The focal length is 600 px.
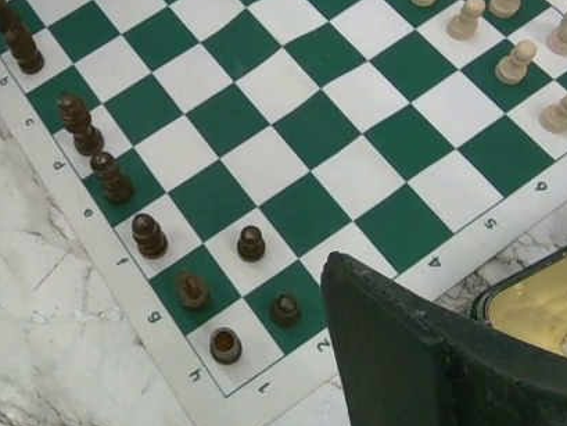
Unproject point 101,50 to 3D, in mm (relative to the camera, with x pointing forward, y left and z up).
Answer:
(373, 117, 105)

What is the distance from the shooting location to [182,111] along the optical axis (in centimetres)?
36.1

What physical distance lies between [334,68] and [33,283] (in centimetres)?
21.9

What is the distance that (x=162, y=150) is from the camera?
0.352m

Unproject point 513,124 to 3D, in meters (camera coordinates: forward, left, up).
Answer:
(0.369, -0.127, 0.051)

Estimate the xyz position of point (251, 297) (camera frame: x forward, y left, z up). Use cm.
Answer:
(32.7, 1.8, -4.5)

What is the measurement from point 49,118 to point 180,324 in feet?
0.501

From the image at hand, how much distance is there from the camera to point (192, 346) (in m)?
0.317

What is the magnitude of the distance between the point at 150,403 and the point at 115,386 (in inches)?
0.80

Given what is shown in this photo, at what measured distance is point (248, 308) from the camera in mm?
325

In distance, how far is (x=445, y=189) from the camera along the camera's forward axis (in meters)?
0.353

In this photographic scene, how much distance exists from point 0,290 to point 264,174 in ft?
0.540

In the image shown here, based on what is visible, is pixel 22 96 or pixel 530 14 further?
pixel 530 14

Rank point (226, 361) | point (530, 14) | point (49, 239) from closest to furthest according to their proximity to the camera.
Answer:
point (226, 361) → point (49, 239) → point (530, 14)

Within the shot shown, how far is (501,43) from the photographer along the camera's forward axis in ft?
1.269

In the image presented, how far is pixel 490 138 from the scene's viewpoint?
365mm

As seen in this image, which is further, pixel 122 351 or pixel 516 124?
pixel 516 124

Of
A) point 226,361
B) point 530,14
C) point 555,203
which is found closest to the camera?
point 226,361

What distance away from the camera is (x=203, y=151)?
35.3 centimetres

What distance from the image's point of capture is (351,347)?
0.133m

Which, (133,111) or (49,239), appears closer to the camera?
(49,239)

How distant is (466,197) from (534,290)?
0.188 ft

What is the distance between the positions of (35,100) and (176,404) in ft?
0.670
